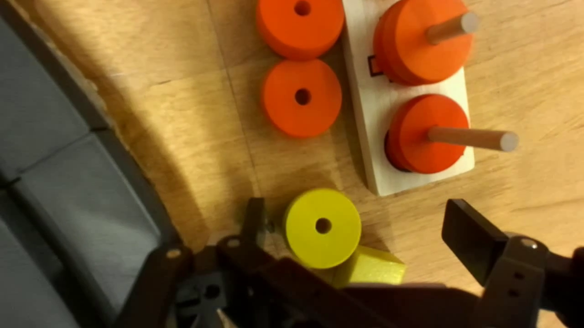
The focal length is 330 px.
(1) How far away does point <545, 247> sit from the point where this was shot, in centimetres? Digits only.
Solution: 11.4
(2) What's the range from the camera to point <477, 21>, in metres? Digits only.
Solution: 0.112
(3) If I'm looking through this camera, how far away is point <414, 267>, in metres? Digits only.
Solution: 0.186
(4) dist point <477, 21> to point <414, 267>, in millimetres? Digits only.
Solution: 128
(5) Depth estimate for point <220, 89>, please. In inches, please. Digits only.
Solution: 6.0
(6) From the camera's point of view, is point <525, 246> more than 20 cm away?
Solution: No
